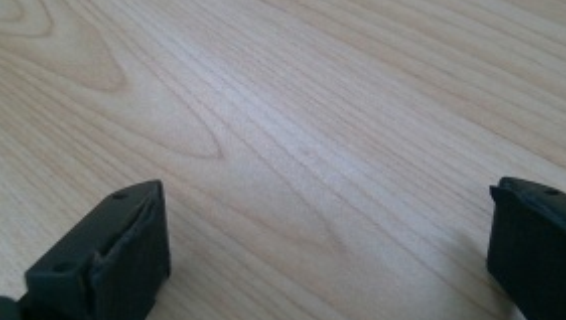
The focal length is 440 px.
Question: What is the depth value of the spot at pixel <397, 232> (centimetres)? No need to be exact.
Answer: 11 cm.

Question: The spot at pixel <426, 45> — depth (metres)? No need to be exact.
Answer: 0.14 m.

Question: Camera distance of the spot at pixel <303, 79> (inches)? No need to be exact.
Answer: 5 in.

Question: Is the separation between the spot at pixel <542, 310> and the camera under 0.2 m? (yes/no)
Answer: Yes.

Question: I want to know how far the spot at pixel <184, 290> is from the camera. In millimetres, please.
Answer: 106 mm.

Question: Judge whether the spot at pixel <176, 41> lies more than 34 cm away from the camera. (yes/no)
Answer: No.

